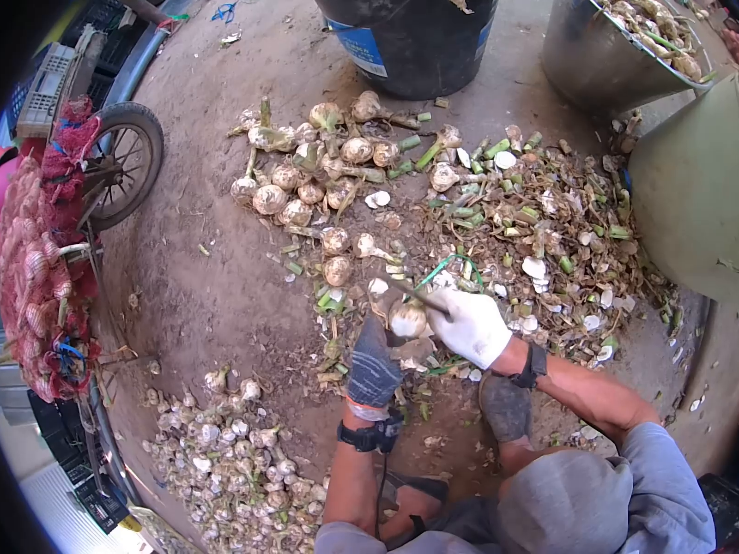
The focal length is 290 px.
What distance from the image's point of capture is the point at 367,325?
0.359 metres

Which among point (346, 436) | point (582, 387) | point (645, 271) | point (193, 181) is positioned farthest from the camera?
point (193, 181)

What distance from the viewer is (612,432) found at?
22.2 cm

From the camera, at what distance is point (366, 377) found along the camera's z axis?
13.22 inches

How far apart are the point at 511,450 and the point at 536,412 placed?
134mm

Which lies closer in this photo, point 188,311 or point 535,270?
point 535,270

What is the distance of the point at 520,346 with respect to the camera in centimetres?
31.7

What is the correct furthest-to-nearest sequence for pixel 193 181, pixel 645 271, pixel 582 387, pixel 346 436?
pixel 193 181 → pixel 645 271 → pixel 346 436 → pixel 582 387

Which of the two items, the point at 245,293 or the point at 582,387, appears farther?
the point at 245,293

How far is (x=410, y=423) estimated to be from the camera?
55.1 centimetres

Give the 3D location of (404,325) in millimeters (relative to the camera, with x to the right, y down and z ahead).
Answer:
(44, 62, 358)

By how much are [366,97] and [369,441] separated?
1.817 ft

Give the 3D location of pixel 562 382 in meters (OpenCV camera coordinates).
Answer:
(0.237, 0.133, 0.277)

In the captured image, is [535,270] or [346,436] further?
[535,270]

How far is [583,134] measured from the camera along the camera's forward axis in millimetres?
411

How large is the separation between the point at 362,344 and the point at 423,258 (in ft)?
0.705

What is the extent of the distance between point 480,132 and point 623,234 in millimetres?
341

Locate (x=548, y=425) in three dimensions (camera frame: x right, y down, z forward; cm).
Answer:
(39.5, 33.7, 48.2)

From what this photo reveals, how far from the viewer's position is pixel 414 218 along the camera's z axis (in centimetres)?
50.7

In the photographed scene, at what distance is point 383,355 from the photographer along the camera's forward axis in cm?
33.8

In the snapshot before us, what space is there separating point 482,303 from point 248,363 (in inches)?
21.95

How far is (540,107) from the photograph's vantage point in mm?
424

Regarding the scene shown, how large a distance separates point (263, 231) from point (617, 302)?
30.14 inches
